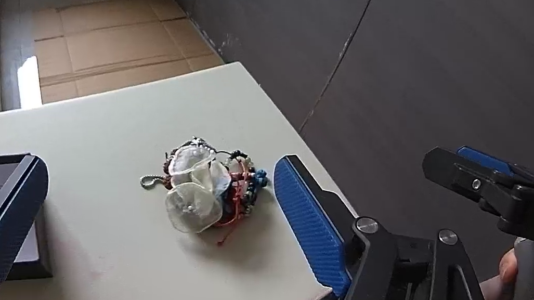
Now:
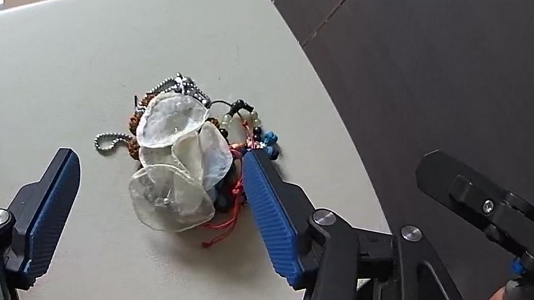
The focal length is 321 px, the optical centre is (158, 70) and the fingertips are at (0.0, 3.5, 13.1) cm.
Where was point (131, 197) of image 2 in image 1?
[167, 211]
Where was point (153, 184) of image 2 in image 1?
[181, 198]
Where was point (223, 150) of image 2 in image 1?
[225, 174]
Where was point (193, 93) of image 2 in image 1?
[204, 147]
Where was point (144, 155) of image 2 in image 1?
[174, 181]
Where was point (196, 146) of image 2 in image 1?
[208, 175]
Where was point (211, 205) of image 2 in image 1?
[220, 208]
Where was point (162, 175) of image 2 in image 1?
[186, 190]
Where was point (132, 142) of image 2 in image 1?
[166, 180]
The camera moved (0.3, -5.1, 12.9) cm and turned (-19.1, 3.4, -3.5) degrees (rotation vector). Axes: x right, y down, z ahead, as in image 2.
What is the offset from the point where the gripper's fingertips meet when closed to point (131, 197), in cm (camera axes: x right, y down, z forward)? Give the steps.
Same point in image 1: (167, 211)
Lens distortion: small
With the camera's turn undone = (167, 211) rotated by (19.1, -3.4, 3.5) degrees = (143, 96)
Parallax in y = 96 - 197 = -101 px
Pixels from centre = 96 - 70 = 26 px
Depth = (focal length * move down - pixels from centre * move ahead) / parallax = (321 * (-5.1) - 26 * 12.9) / (-101) = (-1637.1 - 335.4) / (-101) = -1972.5 / (-101) = 19.5 cm
Right of the camera ~ -1.8 cm
Down from the camera ~ 8.3 cm
From the fingertips = (right, down, depth) - fingertips = (-1.8, 8.3, 19.5) - (0.0, 3.5, 13.1) = (-1.8, 4.8, 6.4) cm
Between the fingers? no
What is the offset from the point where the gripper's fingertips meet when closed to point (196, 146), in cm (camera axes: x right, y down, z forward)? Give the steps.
Same point in image 1: (208, 175)
Lens distortion: small
With the camera's turn undone = (208, 175) rotated by (19.1, -3.4, 3.5) degrees = (184, 66)
Parallax in y = 66 - 146 = -80 px
Pixels from centre = 66 - 70 = -4 px
Depth = (focal length * move down - pixels from centre * move ahead) / parallax = (321 * (-5.1) - (-4) * 12.9) / (-80) = (-1637.1 - (-51.6)) / (-80) = -1585.5 / (-80) = 19.8 cm
Right of the camera ~ 2.4 cm
Down from the camera ~ 4.9 cm
From the fingertips = (right, down, depth) - fingertips = (2.4, 4.9, 19.8) - (0.0, 3.5, 13.1) = (2.4, 1.4, 6.7) cm
Between the fingers? no
